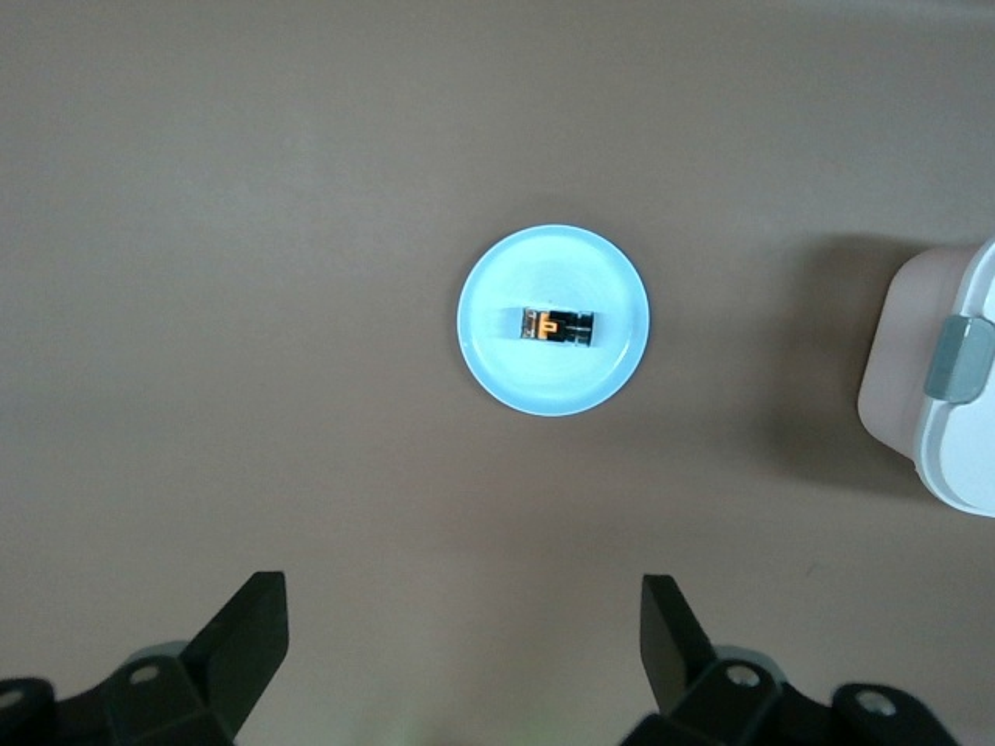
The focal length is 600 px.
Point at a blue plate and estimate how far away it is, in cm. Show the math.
Position in the image: (548, 268)
Edge pixels: (457, 320), (649, 320)
Apparent span = 649 - 457 = 192 px
True span ≈ 18.6 cm
Depth = focal length * true span / apparent span = 600 * 18.6 / 192 = 58.1 cm
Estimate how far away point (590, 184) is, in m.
0.575
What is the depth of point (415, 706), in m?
0.688
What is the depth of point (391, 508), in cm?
64.0
